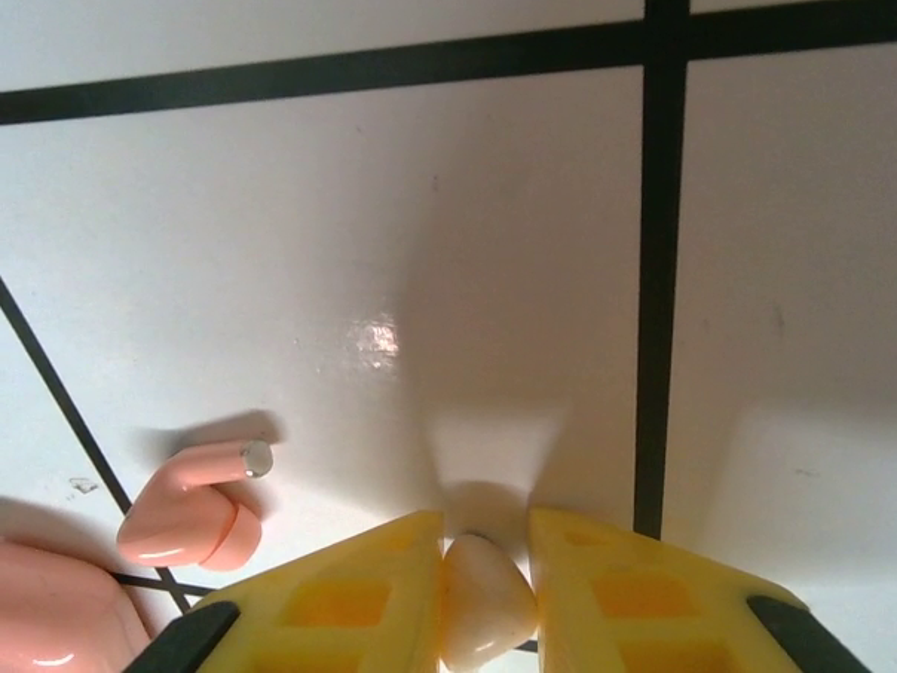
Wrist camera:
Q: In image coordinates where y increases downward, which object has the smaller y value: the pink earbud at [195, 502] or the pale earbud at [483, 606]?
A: the pink earbud
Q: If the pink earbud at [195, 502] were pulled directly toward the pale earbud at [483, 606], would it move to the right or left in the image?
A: right
